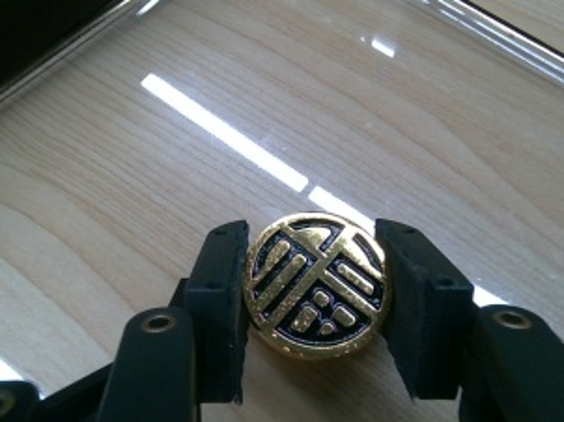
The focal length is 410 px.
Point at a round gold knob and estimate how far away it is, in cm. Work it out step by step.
Location: (314, 284)
Opposite edges: (316, 213), (316, 357)
Apparent size = 357 - 213 = 144 px
Physical size: about 3.1 cm
Depth = focal length * physical size / apparent size = 410 * 3.1 / 144 = 8.8 cm
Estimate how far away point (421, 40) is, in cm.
15.5
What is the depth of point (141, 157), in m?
0.135
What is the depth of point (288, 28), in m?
0.157
